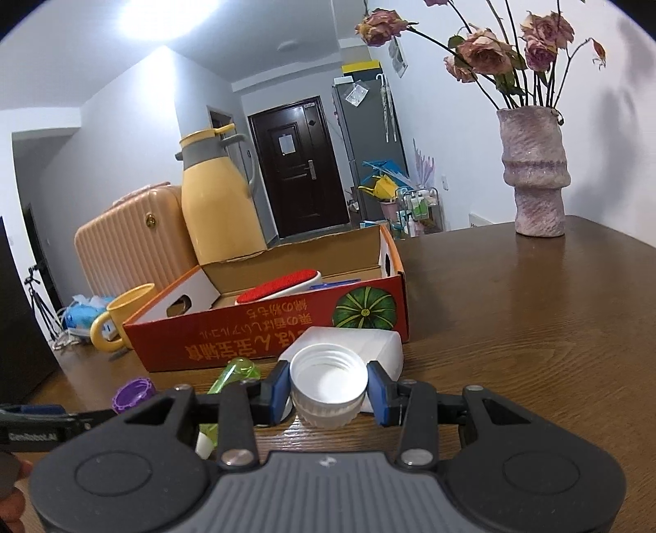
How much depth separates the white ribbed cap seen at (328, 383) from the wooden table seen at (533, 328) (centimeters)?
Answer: The wooden table seen at (533, 328) is 12 centimeters farther back.
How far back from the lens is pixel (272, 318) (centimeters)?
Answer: Roughly 28 centimeters.
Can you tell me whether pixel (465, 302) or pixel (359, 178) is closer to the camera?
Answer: Pixel (465, 302) is the nearer one.
